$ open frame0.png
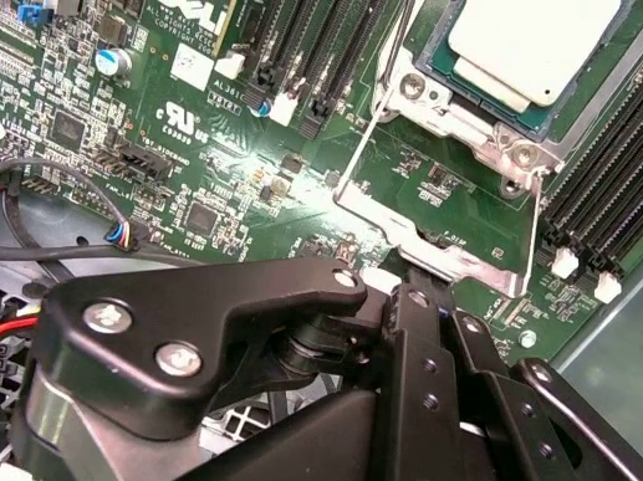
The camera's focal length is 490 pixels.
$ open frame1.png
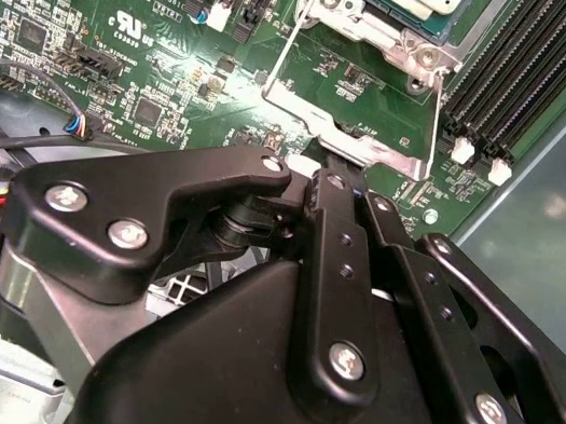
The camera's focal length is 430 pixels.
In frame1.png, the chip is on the left.
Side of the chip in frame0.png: left.
